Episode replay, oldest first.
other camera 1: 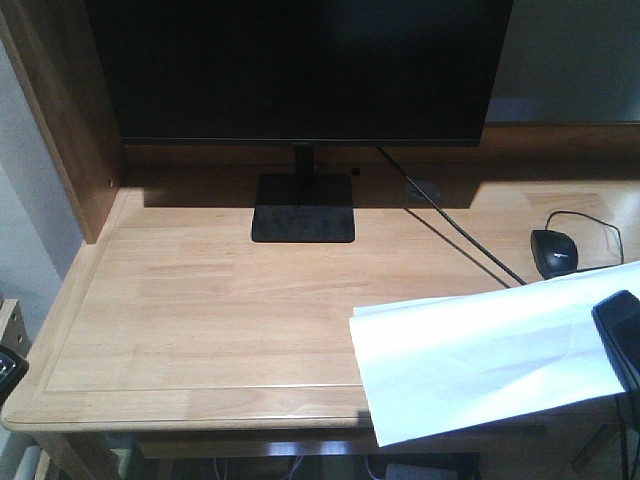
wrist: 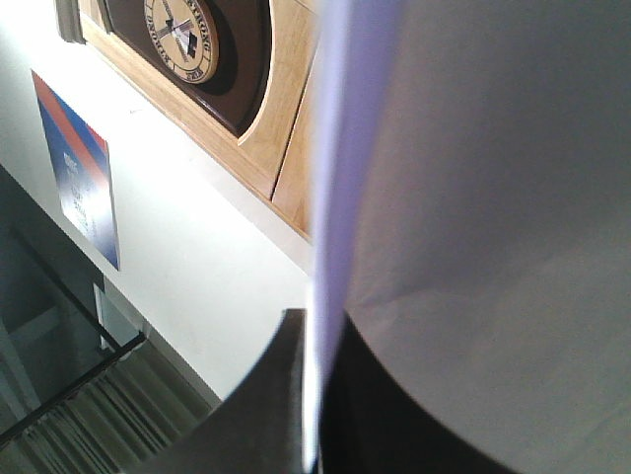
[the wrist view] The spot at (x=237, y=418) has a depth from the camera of 72mm.
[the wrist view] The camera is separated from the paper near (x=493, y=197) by 235mm.
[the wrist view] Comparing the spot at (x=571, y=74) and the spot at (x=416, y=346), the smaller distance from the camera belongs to the spot at (x=571, y=74).
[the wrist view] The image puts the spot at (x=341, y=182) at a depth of 244mm.
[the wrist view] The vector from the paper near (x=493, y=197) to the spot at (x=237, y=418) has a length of 194mm.
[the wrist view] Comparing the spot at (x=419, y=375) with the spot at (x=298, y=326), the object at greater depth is the spot at (x=419, y=375).
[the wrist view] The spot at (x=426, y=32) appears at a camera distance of 256mm.
